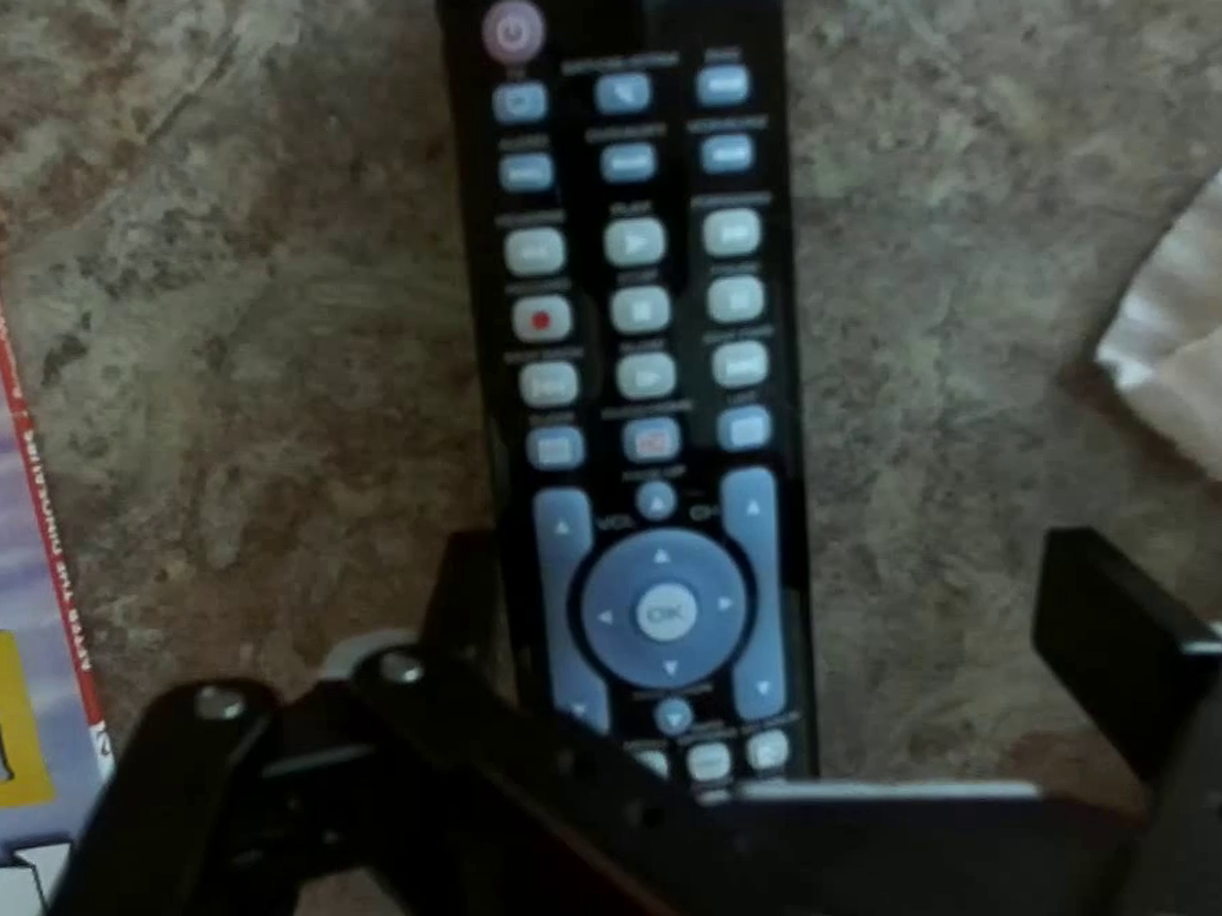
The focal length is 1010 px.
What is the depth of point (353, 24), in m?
0.16
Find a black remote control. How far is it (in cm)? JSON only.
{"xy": [613, 22], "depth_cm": 12.8}
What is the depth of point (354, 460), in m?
0.17
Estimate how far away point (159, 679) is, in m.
0.18
